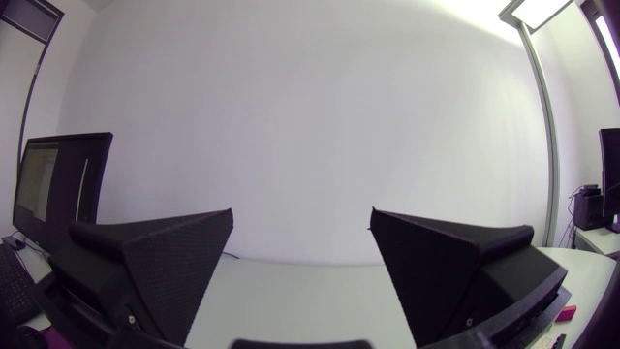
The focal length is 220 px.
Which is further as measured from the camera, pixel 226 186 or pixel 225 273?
pixel 226 186

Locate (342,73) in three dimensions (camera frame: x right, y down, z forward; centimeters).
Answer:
(17.2, -33.9, 82.8)

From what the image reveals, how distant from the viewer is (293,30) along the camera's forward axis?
0.86 m

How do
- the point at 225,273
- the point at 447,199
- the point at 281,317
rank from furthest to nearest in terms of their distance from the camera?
1. the point at 447,199
2. the point at 225,273
3. the point at 281,317

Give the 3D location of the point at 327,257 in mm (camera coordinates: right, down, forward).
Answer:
(108, 379, 775)

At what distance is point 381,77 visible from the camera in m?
0.81

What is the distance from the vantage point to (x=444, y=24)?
0.80m

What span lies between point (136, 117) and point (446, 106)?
148.4 cm

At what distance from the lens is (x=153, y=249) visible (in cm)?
5.0

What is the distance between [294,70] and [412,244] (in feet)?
2.85

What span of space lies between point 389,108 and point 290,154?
1.417 feet

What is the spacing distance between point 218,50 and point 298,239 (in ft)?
2.90

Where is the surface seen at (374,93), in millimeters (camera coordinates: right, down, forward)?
(295, -253, 810)

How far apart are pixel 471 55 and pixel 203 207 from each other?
1468 millimetres

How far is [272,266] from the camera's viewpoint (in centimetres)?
75.0

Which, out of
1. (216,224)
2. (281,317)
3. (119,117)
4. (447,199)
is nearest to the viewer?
(216,224)

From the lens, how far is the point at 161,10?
3.061ft

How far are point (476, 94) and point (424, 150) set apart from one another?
0.44 metres

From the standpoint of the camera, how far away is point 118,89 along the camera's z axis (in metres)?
0.93

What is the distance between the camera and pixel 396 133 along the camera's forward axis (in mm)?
791

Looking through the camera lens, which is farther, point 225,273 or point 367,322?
point 225,273

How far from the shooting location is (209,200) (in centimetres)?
83.5
